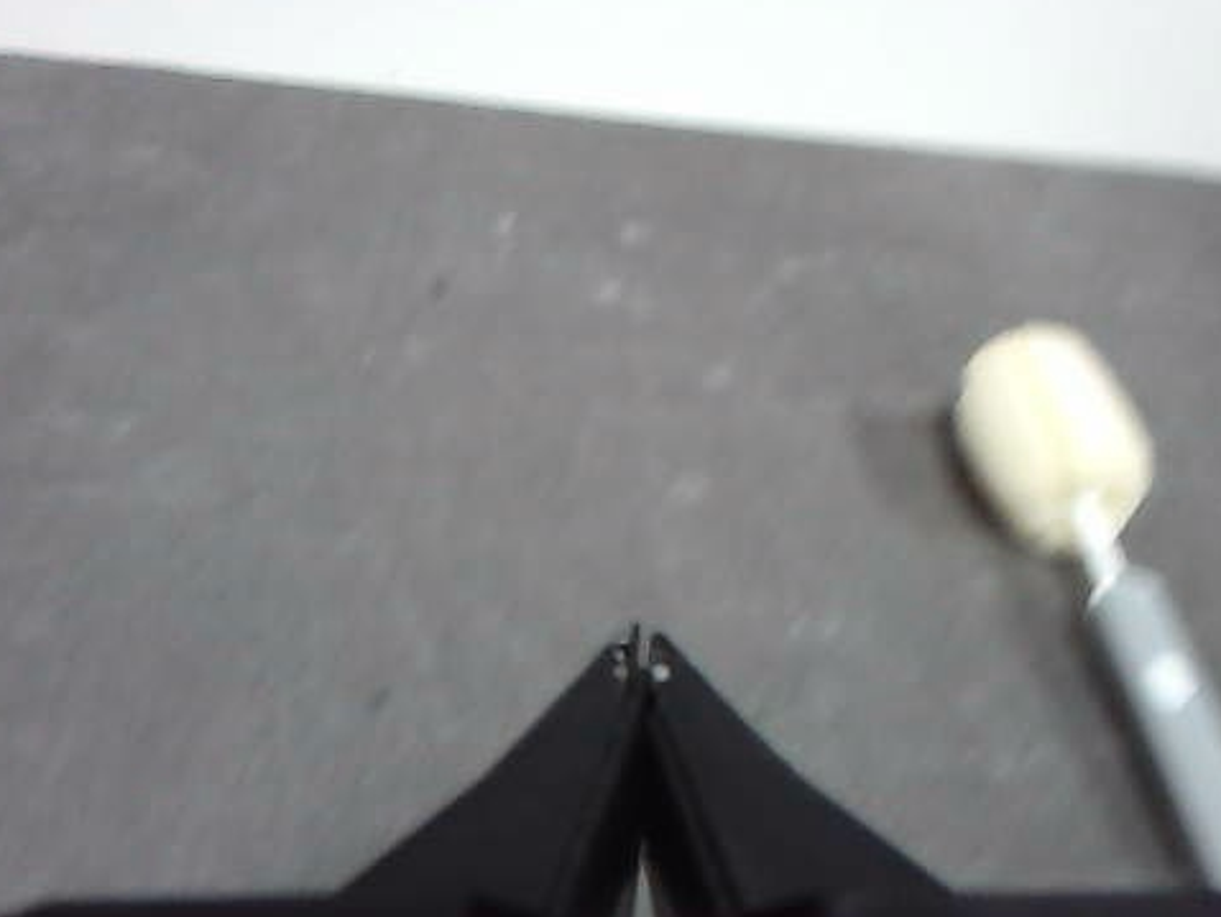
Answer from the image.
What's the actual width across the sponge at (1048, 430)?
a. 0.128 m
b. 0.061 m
b.
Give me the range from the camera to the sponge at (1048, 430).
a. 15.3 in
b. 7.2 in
a.
